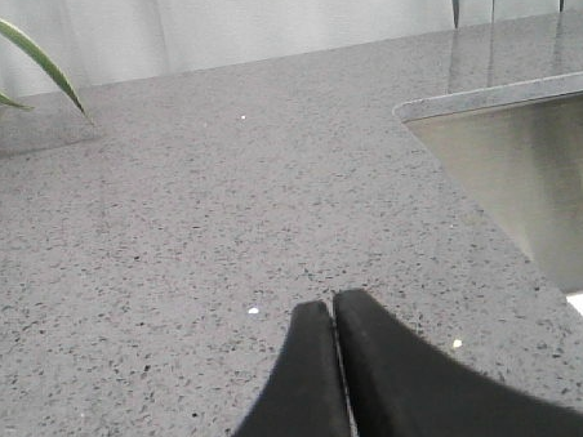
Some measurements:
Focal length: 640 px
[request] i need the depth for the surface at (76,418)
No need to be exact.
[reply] Depth: 23 cm.
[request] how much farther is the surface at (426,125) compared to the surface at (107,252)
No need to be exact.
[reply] Around 15 cm, I think.
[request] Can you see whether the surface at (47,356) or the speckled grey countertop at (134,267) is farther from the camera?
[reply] The speckled grey countertop at (134,267), by depth.
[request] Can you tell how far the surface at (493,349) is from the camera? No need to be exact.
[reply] The depth is 23 cm.
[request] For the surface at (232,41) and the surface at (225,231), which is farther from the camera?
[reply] My answer is the surface at (232,41).
